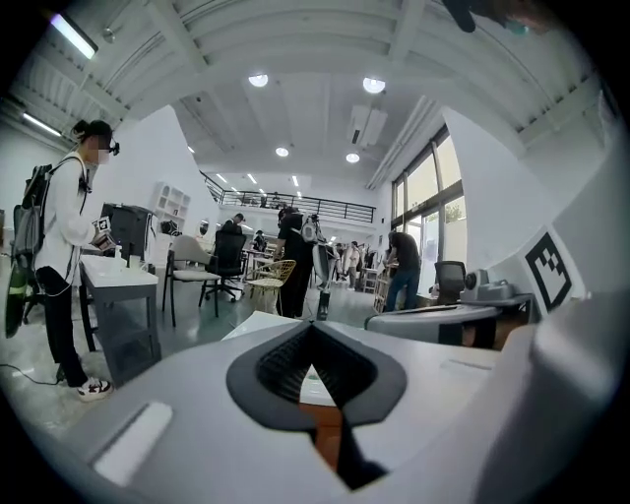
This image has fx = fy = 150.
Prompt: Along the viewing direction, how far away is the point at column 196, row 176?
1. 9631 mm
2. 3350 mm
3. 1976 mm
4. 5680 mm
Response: 2.

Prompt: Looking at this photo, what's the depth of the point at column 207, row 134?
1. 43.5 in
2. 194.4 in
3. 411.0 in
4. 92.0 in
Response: 2.

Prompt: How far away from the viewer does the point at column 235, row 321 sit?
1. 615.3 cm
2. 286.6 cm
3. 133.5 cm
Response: 3.

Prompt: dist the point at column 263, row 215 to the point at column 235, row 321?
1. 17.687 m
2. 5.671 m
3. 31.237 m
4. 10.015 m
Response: 2.

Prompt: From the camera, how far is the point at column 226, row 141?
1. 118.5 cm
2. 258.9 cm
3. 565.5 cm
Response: 3.

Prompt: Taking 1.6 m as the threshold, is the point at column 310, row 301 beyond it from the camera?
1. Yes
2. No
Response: 1.

